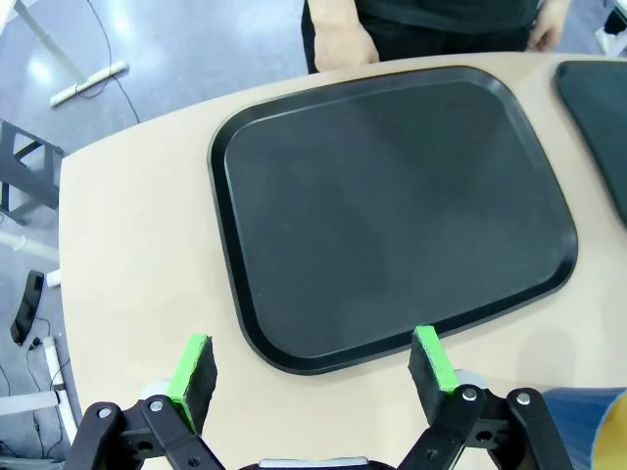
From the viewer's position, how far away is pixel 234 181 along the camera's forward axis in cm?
33.1

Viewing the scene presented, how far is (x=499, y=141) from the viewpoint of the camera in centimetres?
33.5

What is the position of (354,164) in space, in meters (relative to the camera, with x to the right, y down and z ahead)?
(0.039, -0.074, 0.332)

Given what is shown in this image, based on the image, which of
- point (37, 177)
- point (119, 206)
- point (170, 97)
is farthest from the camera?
point (170, 97)

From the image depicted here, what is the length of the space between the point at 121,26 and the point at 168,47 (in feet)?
1.548

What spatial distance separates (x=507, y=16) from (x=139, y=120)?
1451mm

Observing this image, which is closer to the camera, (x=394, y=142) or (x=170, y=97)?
(x=394, y=142)

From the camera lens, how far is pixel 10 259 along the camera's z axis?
122.4cm

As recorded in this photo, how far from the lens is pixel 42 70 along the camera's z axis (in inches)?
60.40

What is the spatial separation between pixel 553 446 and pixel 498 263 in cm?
26.5

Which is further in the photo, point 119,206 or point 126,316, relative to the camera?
point 119,206

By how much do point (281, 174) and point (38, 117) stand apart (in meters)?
1.930

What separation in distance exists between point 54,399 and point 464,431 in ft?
4.895

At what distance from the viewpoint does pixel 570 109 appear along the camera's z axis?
0.344 meters

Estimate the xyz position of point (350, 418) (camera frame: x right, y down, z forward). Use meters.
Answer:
(0.032, 0.154, 0.281)

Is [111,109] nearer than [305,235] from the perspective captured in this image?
No

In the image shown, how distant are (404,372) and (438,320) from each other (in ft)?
0.179

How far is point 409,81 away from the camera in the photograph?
0.352 m

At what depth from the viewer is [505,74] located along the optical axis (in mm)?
362

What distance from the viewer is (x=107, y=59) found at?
1490 mm

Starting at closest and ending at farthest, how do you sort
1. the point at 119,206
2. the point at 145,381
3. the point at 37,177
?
the point at 145,381 < the point at 119,206 < the point at 37,177

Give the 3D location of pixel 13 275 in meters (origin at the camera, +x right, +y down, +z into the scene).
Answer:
(-1.374, 0.158, 1.204)

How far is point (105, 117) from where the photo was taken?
1.390m
